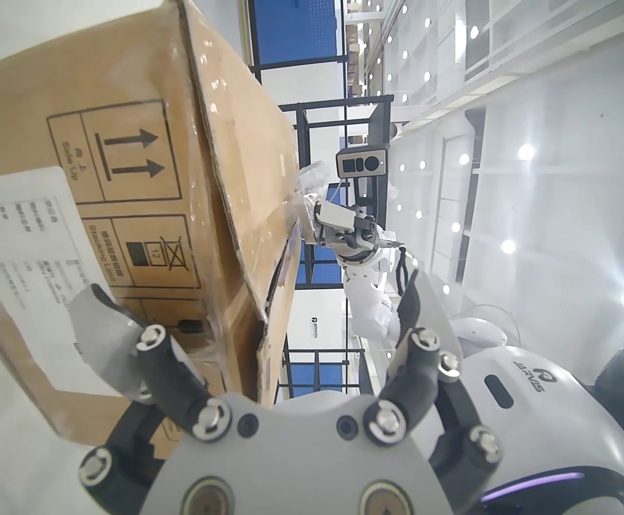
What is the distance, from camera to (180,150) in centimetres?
7.5

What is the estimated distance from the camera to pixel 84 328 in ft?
0.263

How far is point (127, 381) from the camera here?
0.080 meters

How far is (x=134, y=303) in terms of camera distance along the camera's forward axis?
0.098 metres

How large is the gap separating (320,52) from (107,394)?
3399mm

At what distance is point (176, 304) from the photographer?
98mm

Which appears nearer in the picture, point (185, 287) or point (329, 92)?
point (185, 287)

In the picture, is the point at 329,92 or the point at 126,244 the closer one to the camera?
the point at 126,244

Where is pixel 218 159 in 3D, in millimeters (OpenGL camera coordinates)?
(-28, 36, -83)

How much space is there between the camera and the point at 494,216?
154.92 inches

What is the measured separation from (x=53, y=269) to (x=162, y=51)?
0.320ft

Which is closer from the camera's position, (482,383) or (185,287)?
(185,287)

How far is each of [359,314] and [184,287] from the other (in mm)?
417

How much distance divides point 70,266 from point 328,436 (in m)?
0.118

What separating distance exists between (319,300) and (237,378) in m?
3.393

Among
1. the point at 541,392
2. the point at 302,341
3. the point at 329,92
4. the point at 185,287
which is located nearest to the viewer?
the point at 185,287

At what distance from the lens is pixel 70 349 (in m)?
0.112

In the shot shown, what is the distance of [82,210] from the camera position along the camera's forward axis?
0.083 m

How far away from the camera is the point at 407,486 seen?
4.5 centimetres

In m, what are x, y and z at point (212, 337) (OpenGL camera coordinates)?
(-0.038, -0.034, -0.104)

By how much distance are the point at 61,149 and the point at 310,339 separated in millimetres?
3877

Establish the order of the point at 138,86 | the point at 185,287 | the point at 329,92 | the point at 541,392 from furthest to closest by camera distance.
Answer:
the point at 329,92, the point at 541,392, the point at 185,287, the point at 138,86

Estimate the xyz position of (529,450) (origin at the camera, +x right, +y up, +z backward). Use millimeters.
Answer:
(329, -269, -291)
